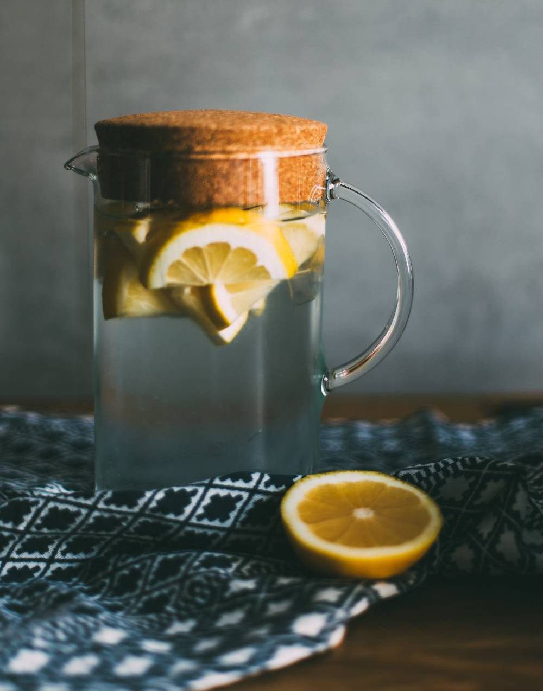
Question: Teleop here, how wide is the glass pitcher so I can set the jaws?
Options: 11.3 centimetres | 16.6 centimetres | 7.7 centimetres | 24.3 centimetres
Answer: 16.6 centimetres

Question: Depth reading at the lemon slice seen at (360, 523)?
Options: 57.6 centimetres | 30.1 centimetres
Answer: 57.6 centimetres

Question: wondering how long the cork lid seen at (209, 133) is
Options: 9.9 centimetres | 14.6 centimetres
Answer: 9.9 centimetres

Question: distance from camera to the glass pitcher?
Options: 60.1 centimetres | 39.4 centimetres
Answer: 60.1 centimetres

